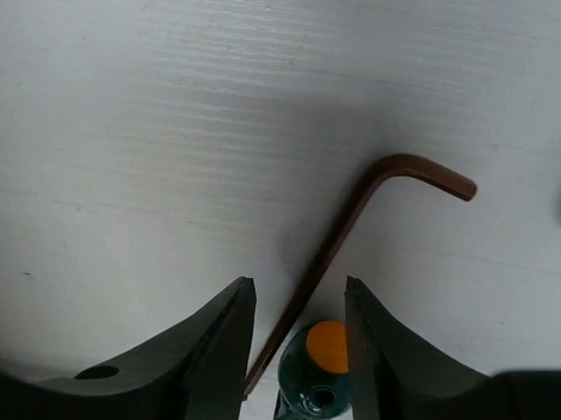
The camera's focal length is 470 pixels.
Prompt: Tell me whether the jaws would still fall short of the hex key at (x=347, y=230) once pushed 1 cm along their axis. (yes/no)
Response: yes

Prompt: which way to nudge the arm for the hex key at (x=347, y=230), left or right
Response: right

